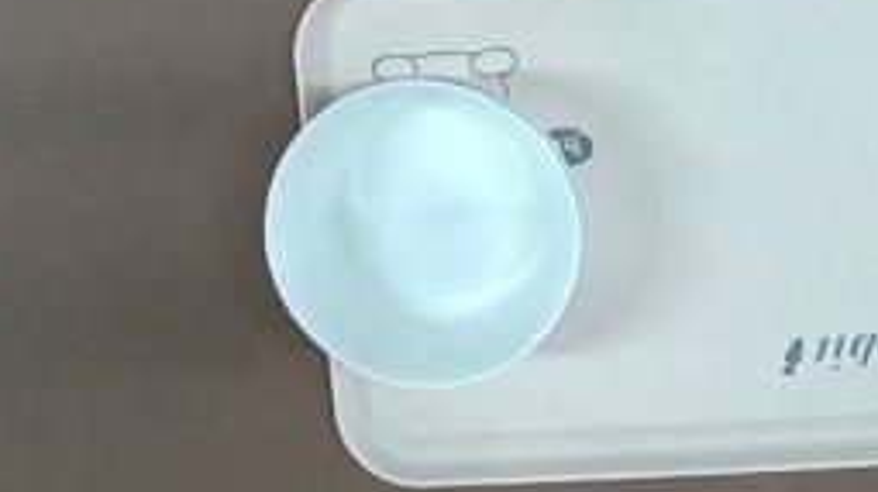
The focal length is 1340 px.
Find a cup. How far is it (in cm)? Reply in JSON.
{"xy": [421, 211], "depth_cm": 54.3}
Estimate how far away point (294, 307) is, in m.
0.51
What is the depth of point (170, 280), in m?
0.57
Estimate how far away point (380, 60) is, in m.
0.55
